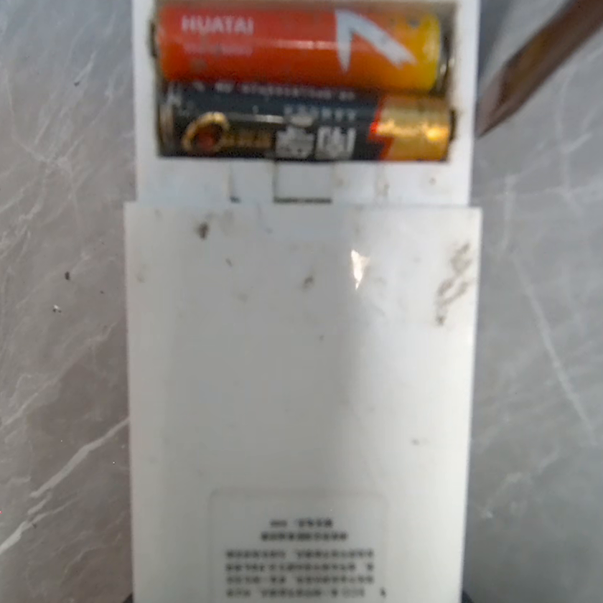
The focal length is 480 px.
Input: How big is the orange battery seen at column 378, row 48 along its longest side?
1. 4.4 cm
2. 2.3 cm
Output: 1
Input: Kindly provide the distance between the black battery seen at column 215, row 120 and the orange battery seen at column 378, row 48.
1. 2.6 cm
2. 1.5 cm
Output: 1
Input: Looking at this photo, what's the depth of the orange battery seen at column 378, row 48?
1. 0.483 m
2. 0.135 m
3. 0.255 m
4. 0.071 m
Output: 4
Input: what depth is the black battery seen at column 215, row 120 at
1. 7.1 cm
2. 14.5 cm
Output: 1
